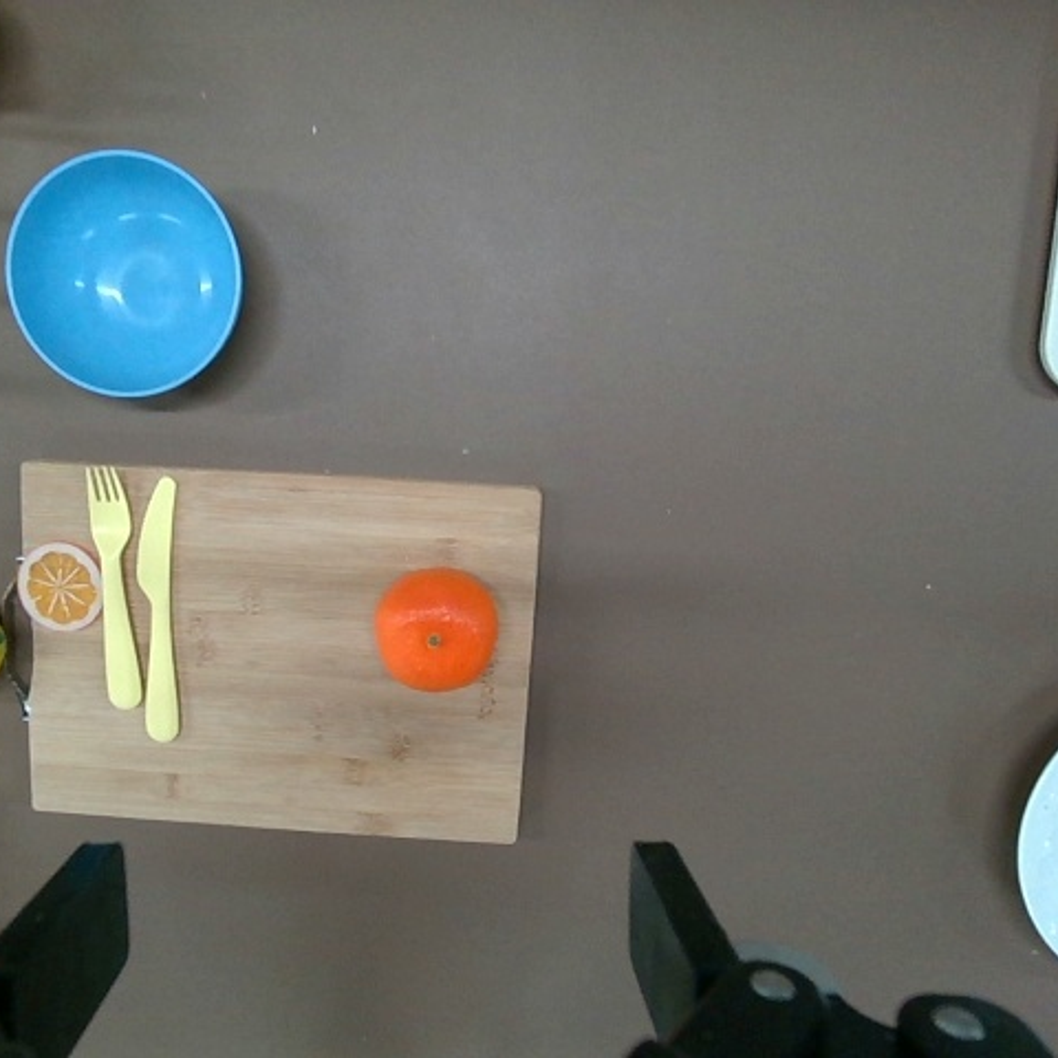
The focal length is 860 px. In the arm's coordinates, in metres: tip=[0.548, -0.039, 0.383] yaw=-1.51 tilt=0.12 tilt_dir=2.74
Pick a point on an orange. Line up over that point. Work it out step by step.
Orange: at (435, 618)
Going straight down, the gripper lands at: (450, 522)
Gap right in the picture ≈ -0.007 m
Gap up in the picture ≈ -0.045 m
Picture right, in the arm's axes = (cos(yaw), sin(yaw)) = (cos(-1.51), sin(-1.51)) = (0.061, -0.998)
Picture up, in the arm's axes = (-sin(yaw), cos(yaw)) = (0.998, 0.061)
Move = gap right × picture right + gap up × picture up = -0.007 × (0.061, -0.998) + (-0.045) × (0.998, 0.061) = (-0.045, 0.004) m
Target = tip + move = (0.548, -0.039) + (-0.045, 0.004) = (0.503, -0.035) m
Distance to move = √((-0.045)² + 0.004²) = 0.045 m
Lined up before moving (within 0.02 m)? 0.045 ≥ 0.02, so no
